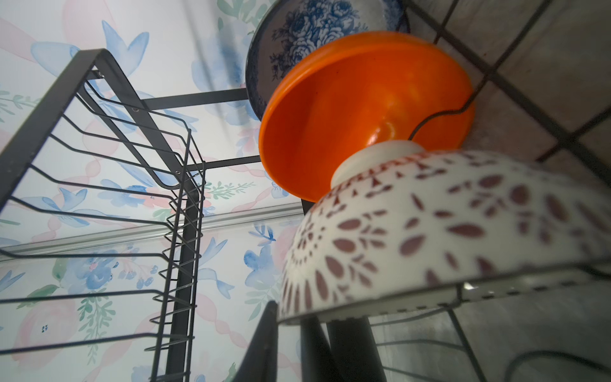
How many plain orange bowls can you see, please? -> One
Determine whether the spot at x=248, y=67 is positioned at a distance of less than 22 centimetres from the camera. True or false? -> True
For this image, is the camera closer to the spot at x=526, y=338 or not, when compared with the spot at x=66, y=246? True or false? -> True
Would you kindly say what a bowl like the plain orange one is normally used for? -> It is normally used for holding or serving food.
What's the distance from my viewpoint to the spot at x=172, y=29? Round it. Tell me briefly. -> Roughly 27 centimetres.
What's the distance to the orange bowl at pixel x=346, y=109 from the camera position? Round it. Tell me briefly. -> About 13 centimetres.
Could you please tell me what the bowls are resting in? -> A dark wire dish rack
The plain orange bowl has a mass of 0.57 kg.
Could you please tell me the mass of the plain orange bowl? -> 0.57 kg
